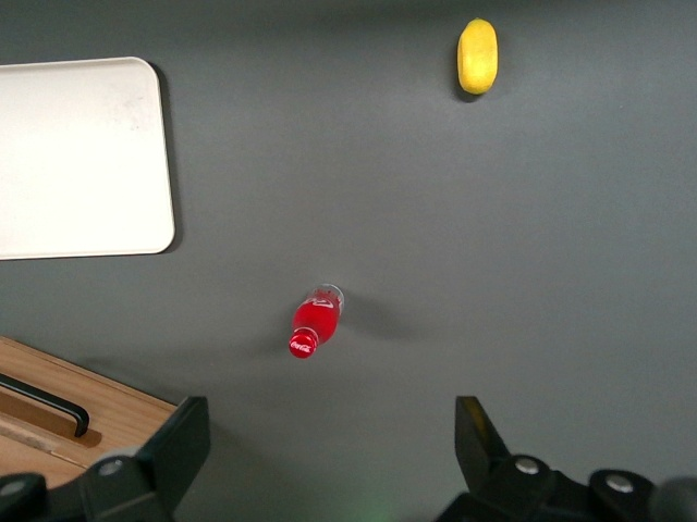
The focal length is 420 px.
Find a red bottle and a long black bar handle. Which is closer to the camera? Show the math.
Red bottle: pixel (316, 320), depth: about 47.5 cm
Long black bar handle: pixel (23, 388), depth: about 53.0 cm
Comparison: 47.5 < 53.0
Answer: red bottle
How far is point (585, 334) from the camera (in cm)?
60.5
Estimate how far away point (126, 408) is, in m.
0.611
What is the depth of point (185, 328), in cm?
63.1
